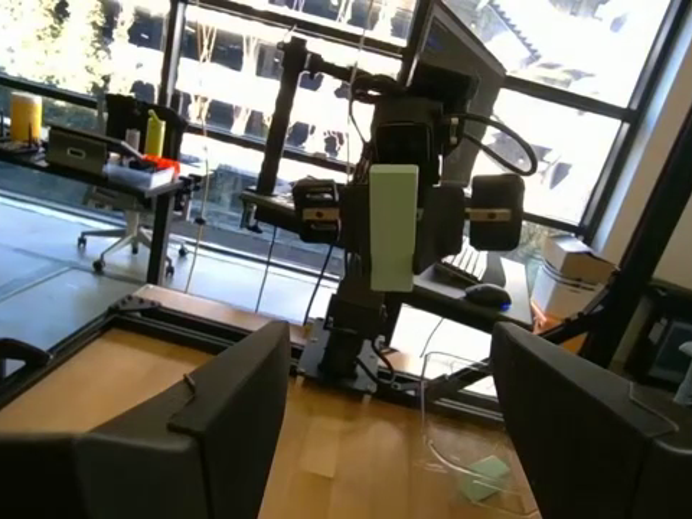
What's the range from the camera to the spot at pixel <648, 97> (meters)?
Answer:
2.98 m
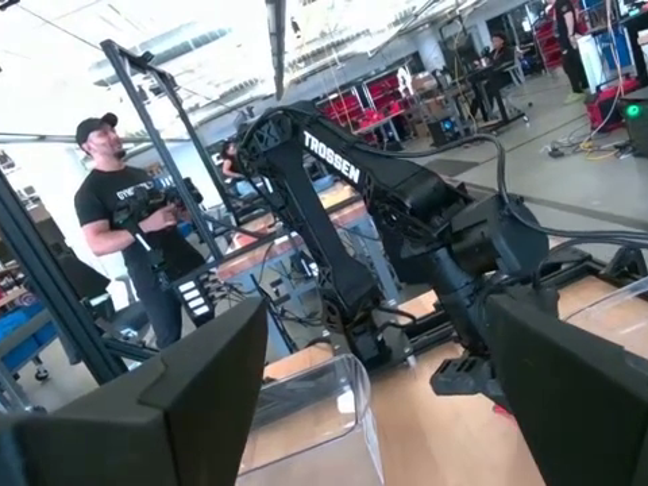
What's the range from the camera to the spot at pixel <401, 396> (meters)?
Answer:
0.60 m
